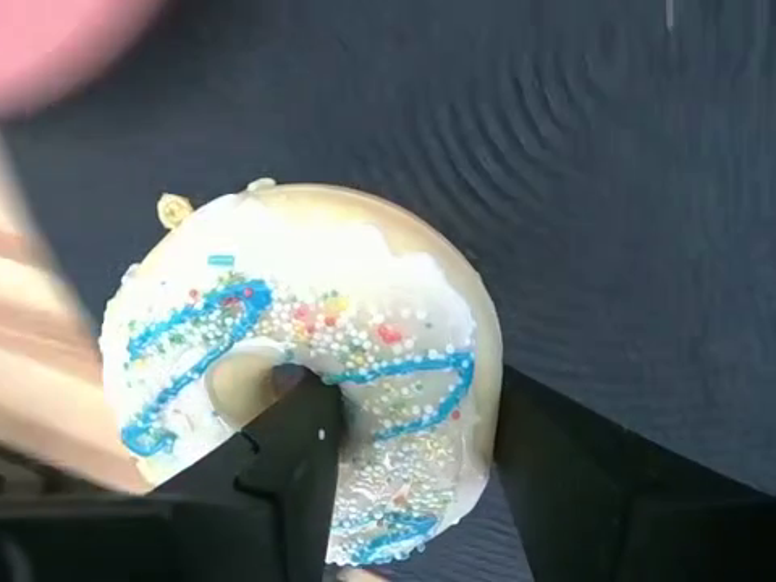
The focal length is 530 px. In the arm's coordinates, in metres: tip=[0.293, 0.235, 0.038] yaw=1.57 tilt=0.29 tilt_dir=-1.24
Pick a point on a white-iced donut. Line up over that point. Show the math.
White-iced donut: at (314, 356)
Going straight down, the gripper lands at: (412, 384)
Offset right in the picture ≈ -0.014 m
Offset up in the picture ≈ 0.016 m
Picture right, in the arm's axes = (cos(yaw), sin(yaw)) = (cos(1.57), sin(1.57)) = (0.001, 1.000)
Picture up, in the arm's axes = (-sin(yaw), cos(yaw)) = (-1.000, 0.001)
Move = offset right × picture right + offset up × picture up = -0.014 × (0.001, 1.000) + 0.016 × (-1.000, 0.001) = (-0.016, -0.014) m
Goal = tip + move = (0.293, 0.235) + (-0.016, -0.014) = (0.277, 0.221) m
Distance to move = √((-0.016)² + (-0.014)²) = 0.021 m
Lined up to begin with (within 0.02 m)? 0.021 ≥ 0.02, so no
